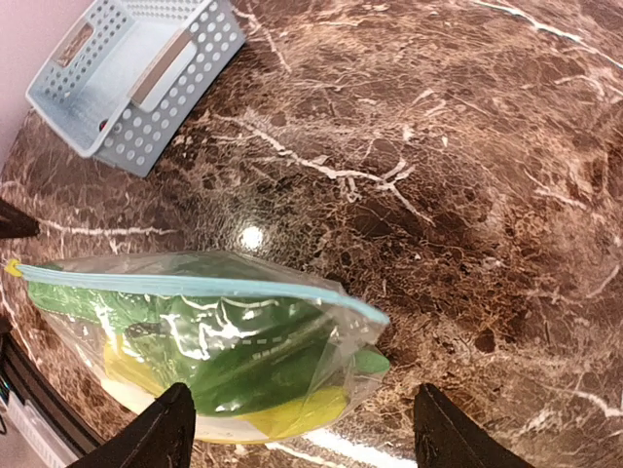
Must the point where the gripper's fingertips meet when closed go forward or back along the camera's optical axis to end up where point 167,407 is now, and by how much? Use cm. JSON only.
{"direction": "back", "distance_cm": 1.7}

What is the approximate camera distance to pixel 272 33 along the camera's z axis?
12.69 inches

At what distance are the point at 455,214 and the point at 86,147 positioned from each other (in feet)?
1.063

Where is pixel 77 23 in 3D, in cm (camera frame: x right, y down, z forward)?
(-33.4, -31.2, 34.8)

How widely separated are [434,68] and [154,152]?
0.281 m

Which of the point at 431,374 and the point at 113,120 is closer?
the point at 431,374

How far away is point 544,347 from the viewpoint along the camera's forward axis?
185 mm

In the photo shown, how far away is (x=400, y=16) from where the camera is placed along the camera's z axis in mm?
282

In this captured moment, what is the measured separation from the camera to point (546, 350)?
18.4 centimetres

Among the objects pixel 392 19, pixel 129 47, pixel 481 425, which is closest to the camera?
pixel 481 425

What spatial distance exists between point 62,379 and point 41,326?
0.081 m

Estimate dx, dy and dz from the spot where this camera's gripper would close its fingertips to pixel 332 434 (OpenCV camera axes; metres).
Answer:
(0.021, 0.093, 0.120)

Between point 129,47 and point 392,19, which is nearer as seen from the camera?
point 392,19

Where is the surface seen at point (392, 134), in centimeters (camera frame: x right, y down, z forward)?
(7.3, -8.1, 25.5)

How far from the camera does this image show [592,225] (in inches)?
7.50

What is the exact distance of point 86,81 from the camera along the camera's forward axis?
16.19 inches

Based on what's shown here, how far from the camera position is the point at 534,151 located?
0.217m

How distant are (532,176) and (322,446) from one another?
0.849 feet

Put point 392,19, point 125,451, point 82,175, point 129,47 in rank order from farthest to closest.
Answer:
1. point 129,47
2. point 82,175
3. point 392,19
4. point 125,451

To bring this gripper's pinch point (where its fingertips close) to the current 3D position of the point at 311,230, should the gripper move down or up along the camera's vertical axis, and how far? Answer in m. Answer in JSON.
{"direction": "up", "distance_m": 0.055}

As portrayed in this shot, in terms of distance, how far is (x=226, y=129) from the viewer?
30.4cm

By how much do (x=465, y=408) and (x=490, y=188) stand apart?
0.526ft

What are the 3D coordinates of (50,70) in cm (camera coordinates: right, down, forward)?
(-37.4, -24.3, 35.4)

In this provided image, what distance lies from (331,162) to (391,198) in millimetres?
57

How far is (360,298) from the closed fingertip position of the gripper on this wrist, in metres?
0.145

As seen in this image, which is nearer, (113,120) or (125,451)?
(125,451)

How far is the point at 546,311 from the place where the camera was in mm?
190
